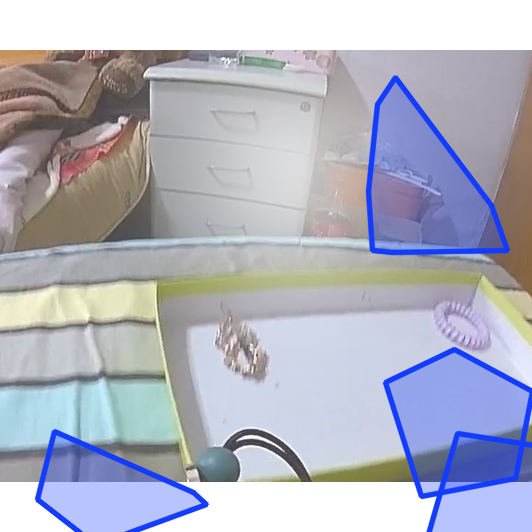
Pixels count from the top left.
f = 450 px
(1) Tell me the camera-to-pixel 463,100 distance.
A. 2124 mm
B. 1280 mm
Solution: B
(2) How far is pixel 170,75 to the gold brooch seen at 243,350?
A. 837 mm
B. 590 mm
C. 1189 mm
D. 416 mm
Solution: A
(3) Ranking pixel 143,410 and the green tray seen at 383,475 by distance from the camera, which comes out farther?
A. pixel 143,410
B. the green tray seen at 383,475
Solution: A
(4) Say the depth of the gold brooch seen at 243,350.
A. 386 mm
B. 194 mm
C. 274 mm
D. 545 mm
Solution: C
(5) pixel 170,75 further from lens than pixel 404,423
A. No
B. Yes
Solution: B
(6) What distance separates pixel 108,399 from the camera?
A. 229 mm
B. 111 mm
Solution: A
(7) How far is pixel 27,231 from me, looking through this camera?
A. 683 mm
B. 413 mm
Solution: A
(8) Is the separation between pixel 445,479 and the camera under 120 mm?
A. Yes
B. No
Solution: B
